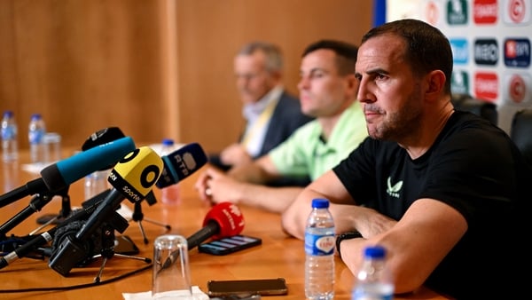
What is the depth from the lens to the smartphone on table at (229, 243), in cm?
252.2
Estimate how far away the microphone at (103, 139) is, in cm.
249.7
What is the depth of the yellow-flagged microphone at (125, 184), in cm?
221.4
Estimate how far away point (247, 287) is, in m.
2.230
